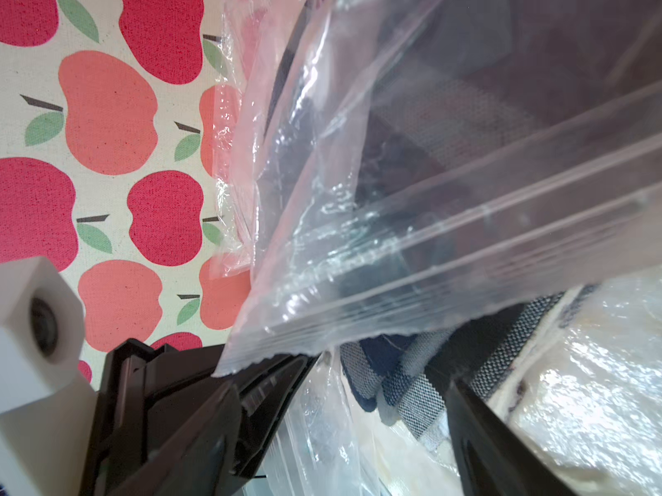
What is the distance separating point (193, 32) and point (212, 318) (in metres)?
0.57

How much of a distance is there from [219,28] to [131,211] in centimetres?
37.6

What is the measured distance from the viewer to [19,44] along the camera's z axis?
41.3 centimetres

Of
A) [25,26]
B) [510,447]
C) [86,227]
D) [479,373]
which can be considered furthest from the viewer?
[86,227]

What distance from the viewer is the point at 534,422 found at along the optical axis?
0.19 m

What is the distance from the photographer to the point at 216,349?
129 mm

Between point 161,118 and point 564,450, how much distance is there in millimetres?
687

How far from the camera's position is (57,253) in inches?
19.80

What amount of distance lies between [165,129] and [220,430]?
59.6cm

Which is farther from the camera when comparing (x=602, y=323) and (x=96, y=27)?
(x=96, y=27)

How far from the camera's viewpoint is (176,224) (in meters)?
0.59

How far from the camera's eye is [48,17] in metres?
0.42

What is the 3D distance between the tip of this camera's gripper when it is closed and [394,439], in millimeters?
249

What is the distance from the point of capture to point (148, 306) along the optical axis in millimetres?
611

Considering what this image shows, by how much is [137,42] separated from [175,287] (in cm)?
44.0

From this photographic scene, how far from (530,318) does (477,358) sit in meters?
0.03

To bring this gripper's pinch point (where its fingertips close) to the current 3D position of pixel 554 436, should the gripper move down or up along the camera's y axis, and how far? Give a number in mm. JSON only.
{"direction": "down", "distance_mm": 65}

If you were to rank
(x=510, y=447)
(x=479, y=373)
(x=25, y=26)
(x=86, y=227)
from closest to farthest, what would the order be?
(x=510, y=447), (x=479, y=373), (x=25, y=26), (x=86, y=227)

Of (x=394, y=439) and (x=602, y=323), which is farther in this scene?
(x=394, y=439)

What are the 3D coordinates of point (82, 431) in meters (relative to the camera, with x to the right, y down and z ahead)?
(-0.092, 0.063, 0.107)

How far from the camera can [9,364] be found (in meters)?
0.06

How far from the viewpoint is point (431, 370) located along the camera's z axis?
0.16 meters

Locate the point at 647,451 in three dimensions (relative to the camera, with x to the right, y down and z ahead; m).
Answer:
(0.166, 0.100, 0.143)

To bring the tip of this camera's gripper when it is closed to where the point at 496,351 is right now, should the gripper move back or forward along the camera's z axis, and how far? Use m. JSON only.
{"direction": "forward", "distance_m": 0.046}

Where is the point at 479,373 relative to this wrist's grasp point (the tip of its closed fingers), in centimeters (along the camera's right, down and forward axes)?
(7.6, 1.3, 5.1)

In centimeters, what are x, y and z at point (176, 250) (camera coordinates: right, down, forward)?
(-33.2, 0.4, 60.9)
